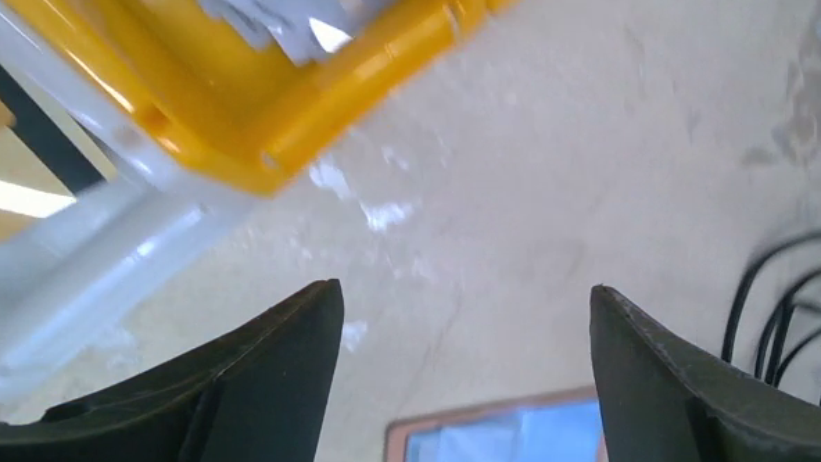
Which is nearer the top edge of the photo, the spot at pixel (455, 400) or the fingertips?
the fingertips
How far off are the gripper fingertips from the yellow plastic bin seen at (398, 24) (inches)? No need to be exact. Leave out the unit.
5
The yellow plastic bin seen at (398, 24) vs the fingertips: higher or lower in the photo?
higher
